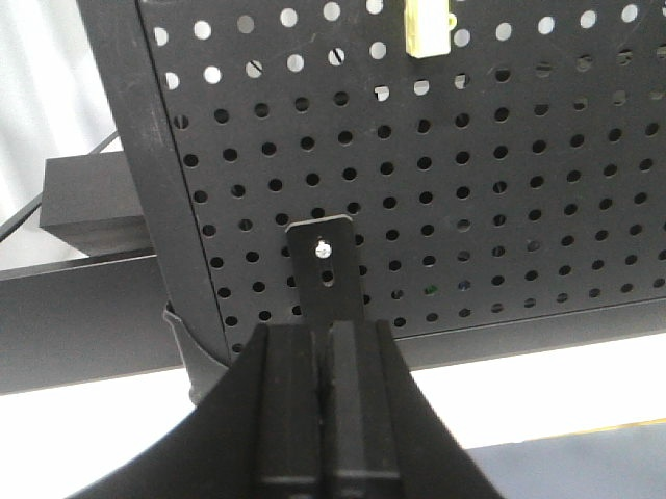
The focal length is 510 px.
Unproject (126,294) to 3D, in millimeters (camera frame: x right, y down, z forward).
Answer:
(-101, 35, 266)

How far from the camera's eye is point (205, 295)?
235 mm

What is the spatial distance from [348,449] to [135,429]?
22.1cm

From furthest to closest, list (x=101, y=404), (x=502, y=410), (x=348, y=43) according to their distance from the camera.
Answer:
(x=101, y=404) > (x=502, y=410) > (x=348, y=43)

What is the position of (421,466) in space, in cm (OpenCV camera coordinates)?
(1.3, 3.2, 6.9)

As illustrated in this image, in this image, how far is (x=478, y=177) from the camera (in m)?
0.218

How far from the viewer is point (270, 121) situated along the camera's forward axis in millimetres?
202

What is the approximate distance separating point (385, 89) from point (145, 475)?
0.546 ft

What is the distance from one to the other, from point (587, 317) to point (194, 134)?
20.5 cm

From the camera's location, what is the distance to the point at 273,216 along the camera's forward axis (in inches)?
8.67

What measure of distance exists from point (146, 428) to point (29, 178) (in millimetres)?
849

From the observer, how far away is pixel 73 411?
27.5 cm

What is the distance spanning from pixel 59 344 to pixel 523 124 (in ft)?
0.835

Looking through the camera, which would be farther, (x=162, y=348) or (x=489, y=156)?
(x=162, y=348)

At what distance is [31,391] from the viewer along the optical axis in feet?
0.946

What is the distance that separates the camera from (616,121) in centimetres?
21.1

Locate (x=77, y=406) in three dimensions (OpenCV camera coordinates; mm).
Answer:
(-131, 97, 277)

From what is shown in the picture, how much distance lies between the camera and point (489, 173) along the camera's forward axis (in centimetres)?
21.7

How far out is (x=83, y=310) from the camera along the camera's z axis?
268 mm

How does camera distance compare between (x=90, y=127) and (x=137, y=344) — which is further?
(x=90, y=127)

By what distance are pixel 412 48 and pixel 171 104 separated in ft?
0.304

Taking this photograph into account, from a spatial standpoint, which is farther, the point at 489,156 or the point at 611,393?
the point at 611,393

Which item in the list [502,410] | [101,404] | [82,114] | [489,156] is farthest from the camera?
[82,114]
